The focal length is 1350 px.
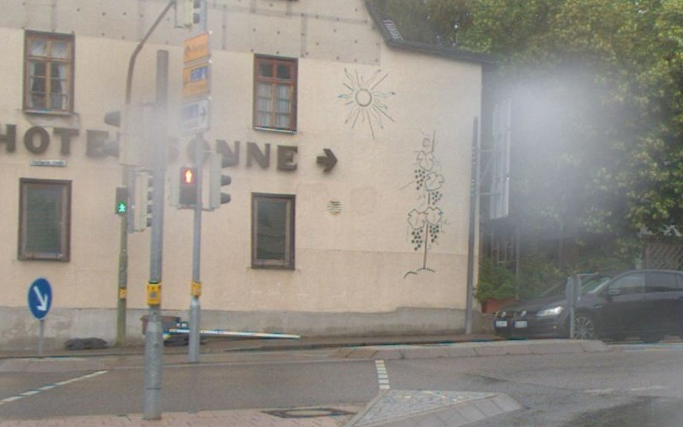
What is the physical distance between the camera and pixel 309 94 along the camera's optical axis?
3190 cm

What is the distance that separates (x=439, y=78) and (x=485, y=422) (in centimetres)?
2137

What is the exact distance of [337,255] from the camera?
3185 cm

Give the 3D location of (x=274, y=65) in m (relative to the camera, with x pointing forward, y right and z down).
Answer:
(31.60, -1.53, -3.24)

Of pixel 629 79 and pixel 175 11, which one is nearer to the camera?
pixel 175 11

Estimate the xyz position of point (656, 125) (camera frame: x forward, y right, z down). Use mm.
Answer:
(34740, 8205, -2197)

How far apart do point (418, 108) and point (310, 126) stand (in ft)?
9.23

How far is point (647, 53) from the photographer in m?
35.4

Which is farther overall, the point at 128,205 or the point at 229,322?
the point at 229,322

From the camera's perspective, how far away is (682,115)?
3441cm

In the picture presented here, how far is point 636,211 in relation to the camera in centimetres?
3450

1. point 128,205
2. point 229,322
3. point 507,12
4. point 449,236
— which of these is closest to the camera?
point 128,205

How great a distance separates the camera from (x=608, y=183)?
34579 mm

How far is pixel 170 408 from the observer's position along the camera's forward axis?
1378 cm

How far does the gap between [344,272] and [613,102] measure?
26.9ft

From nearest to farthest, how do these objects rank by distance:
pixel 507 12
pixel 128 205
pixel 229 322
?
1. pixel 128 205
2. pixel 229 322
3. pixel 507 12

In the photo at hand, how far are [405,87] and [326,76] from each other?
202cm

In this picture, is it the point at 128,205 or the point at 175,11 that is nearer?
the point at 128,205

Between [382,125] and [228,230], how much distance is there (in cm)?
451

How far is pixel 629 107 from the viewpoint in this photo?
35281 millimetres

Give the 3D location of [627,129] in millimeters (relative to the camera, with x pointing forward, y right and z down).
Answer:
(35417, 7568, -2129)

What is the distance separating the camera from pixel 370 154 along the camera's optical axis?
32335 mm

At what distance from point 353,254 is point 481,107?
20.4ft
